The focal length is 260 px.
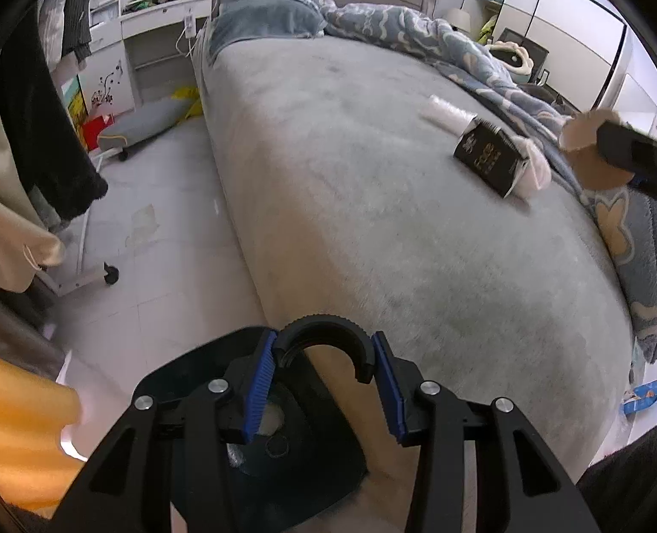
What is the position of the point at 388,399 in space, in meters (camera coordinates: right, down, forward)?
(0.021, 0.046, 0.081)

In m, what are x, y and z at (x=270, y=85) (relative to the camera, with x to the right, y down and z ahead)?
(-0.087, -0.278, 0.325)

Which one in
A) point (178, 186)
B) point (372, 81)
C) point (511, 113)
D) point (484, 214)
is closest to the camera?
point (484, 214)

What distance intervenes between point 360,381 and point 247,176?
1.026ft

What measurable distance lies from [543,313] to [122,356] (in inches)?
28.96

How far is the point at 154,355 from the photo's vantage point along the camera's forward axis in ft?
1.542

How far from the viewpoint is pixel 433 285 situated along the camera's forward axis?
0.157m

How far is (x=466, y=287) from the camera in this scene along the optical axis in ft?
0.502

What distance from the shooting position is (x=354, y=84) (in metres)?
0.331

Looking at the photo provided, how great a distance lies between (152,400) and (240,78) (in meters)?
0.528

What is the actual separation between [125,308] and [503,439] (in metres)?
0.730

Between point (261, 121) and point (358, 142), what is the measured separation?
14.6 cm

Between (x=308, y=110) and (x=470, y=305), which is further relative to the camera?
(x=308, y=110)

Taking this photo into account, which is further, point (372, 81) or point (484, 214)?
point (372, 81)

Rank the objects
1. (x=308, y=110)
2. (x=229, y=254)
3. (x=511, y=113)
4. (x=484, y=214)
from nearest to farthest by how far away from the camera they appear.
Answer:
(x=484, y=214), (x=308, y=110), (x=511, y=113), (x=229, y=254)

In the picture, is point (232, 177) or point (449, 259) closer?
point (449, 259)

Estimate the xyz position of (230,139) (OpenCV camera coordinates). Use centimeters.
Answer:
(-18.0, -23.5, 41.9)

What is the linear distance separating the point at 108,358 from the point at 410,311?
67.3cm

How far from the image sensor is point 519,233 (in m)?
0.191

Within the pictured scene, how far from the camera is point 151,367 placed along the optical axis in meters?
0.455

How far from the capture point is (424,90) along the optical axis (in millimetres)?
395

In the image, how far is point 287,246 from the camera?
244 millimetres

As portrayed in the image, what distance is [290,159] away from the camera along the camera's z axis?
0.240 meters
